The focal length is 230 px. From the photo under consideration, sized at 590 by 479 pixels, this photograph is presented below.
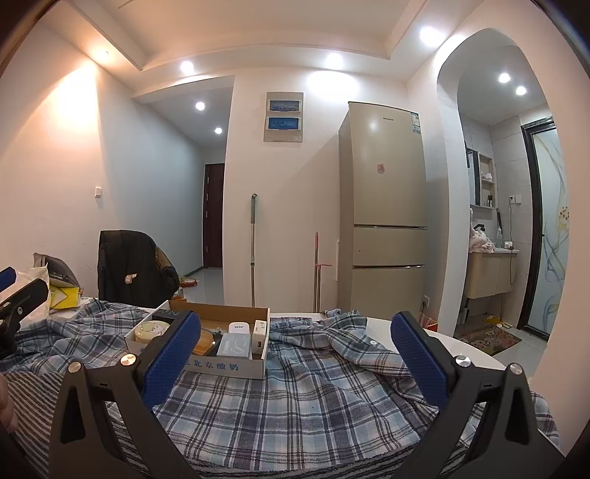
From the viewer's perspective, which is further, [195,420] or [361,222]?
[361,222]

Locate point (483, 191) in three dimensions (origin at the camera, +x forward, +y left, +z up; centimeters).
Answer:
(177.6, -207.6, 59.8)

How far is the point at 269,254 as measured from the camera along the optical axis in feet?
5.920

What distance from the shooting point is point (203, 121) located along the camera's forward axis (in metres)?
2.809

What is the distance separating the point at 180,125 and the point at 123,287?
2.740 m

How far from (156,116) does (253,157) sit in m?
1.901

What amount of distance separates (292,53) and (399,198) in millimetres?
1563

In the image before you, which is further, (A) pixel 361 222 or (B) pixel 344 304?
(B) pixel 344 304

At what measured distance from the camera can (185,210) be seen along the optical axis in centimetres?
360.3

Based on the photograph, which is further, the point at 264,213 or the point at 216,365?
the point at 264,213

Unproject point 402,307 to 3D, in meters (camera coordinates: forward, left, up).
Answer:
(1.360, -0.727, -0.414)

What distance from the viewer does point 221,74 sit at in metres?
1.660

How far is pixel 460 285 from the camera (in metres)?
1.423

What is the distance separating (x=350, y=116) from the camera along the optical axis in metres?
1.246

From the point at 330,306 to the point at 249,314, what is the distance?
4.780 ft

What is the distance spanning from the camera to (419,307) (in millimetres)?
1365

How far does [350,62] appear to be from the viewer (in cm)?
152.0
